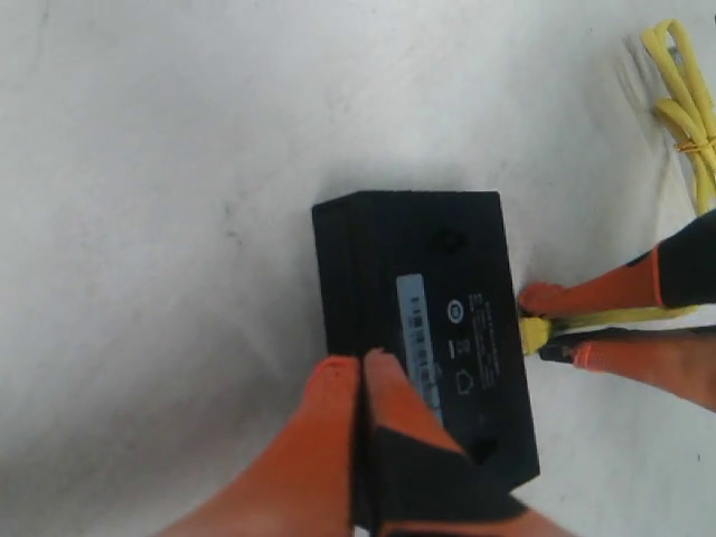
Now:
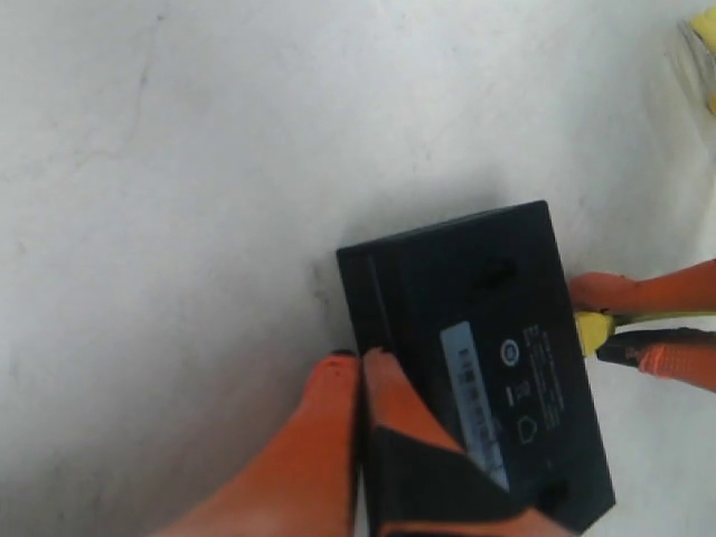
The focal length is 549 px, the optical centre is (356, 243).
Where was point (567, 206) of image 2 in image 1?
[489, 167]
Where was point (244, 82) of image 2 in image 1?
[153, 23]
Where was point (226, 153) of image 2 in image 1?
[134, 91]
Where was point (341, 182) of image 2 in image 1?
[256, 128]
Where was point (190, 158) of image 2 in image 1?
[95, 92]
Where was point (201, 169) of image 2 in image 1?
[107, 104]
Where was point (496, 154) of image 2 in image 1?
[416, 113]
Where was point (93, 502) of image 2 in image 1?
out of view
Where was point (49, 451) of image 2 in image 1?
out of view
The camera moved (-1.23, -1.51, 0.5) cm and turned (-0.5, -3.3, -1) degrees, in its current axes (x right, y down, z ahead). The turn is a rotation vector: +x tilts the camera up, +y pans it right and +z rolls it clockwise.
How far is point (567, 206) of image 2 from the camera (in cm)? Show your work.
Same point in image 1: (489, 167)
Lens distortion: small
Corrected for the turn = (489, 167) rotated by (0.5, 3.3, 1) degrees = (525, 164)
Disparity in x = 525 - 567 = -42 px
Pixels from centre = 525 - 356 = 169 px
Depth = (focal length * move right - pixels from centre * move ahead) / disparity = (549 * (-1.23) - 169 * 0.5) / (-42) = (-675.27 - 84.5) / (-42) = -759.77 / (-42) = 18.1 cm
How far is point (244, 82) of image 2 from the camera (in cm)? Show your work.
Same point in image 1: (153, 23)
Lens distortion: small
Corrected for the turn = (153, 23) rotated by (0.5, 3.3, 1) degrees = (191, 18)
Disparity in y = 18 - 82 = -64 px
Pixels from centre = 18 - 243 = -225 px
Depth = (focal length * move down - pixels from centre * move ahead) / disparity = (549 * (-1.51) - (-225) * 0.5) / (-64) = (-828.99 - (-112.5)) / (-64) = -716.49 / (-64) = 11.2 cm
